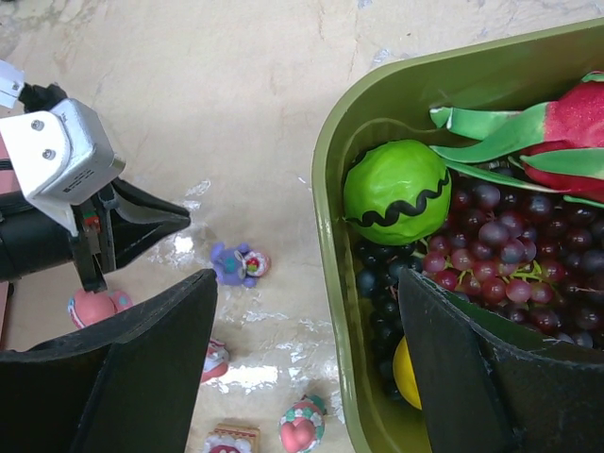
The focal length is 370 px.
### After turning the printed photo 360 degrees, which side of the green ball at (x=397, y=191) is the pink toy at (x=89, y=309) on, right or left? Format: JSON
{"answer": "left"}

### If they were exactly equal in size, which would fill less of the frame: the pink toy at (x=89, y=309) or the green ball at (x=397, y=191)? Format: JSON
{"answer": "the pink toy"}

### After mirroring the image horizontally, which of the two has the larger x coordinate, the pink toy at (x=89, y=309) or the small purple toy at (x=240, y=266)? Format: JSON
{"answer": "the pink toy"}

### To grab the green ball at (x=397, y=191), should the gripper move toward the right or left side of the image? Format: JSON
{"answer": "right"}

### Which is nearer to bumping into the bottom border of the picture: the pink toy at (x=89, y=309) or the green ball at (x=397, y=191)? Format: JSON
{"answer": "the pink toy"}

